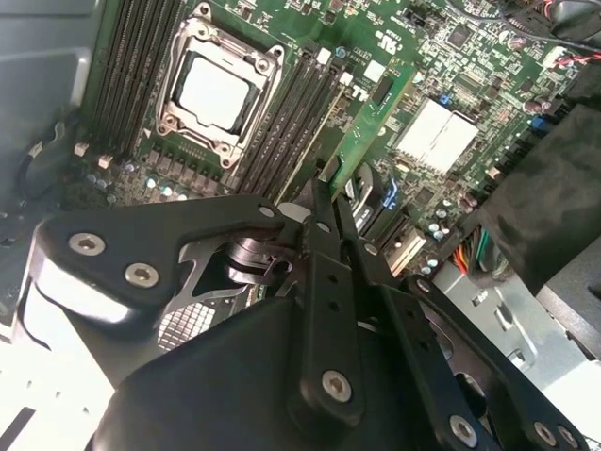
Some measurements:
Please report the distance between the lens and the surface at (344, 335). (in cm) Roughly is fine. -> Around 8 cm.
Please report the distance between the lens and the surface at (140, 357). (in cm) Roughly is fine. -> Around 7 cm.
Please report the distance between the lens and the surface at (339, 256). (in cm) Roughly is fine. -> Around 11 cm.
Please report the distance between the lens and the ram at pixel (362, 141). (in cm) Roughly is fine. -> Around 16 cm.
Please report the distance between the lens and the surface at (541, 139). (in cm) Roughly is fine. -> Around 26 cm.
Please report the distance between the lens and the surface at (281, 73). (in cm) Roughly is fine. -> Around 27 cm.
